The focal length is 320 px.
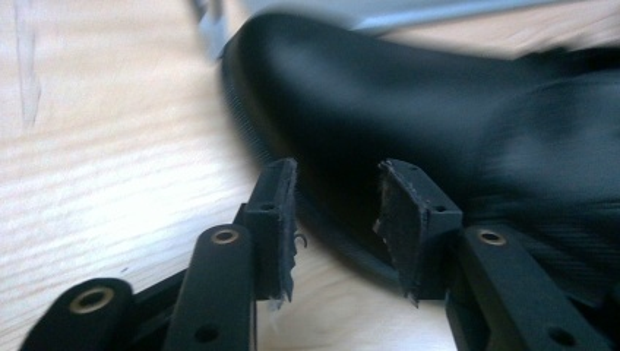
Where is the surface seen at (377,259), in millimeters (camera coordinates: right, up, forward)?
(31, -38, 143)

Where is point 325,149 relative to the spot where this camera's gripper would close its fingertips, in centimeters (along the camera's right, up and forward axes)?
(-0.2, 2.1, 5.1)

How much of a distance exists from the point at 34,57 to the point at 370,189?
0.661 ft

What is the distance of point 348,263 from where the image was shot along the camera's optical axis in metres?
0.159

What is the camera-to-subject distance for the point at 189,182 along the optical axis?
0.157 m

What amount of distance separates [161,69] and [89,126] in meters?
0.052

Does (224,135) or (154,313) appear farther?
(224,135)

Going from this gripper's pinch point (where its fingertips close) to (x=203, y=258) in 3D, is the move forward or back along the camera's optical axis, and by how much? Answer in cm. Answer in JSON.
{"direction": "back", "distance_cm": 5.0}

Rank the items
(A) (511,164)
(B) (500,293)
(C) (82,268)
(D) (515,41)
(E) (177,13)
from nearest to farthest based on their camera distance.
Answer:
1. (B) (500,293)
2. (C) (82,268)
3. (A) (511,164)
4. (E) (177,13)
5. (D) (515,41)

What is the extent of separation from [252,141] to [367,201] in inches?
2.66

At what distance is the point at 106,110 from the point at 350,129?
0.431 ft

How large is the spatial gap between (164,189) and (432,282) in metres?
0.126

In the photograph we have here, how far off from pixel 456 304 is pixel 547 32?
29.9 centimetres

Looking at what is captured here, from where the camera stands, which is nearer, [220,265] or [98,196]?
[220,265]

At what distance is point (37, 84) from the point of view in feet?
0.561

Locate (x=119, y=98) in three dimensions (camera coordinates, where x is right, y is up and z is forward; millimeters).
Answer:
(-105, 43, 174)

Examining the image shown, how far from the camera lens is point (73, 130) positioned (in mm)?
161

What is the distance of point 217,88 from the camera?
0.187 m

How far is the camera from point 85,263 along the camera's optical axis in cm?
13.4

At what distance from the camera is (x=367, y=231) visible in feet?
0.488

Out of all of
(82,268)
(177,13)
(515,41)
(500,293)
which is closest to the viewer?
(500,293)

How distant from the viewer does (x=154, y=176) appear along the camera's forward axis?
0.510 ft

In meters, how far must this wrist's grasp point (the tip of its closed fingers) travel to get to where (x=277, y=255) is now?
0.043

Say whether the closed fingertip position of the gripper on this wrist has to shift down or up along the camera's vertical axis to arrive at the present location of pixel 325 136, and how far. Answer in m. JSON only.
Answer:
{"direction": "up", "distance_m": 0.028}

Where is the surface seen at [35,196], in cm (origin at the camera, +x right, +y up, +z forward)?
(-12.5, -0.9, 14.3)

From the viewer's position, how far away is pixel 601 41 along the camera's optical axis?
0.273 m

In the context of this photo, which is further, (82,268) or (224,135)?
(224,135)
